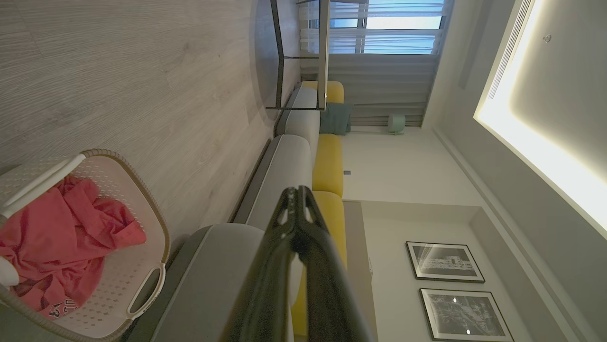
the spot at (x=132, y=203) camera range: 1.5 feet
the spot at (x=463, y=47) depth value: 11.6 feet
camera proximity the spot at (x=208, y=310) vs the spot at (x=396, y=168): the spot at (x=208, y=310)
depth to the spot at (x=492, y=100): 9.7 feet
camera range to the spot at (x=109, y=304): 1.4 feet
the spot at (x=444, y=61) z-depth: 12.0 feet
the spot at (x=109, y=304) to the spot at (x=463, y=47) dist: 15.5 feet
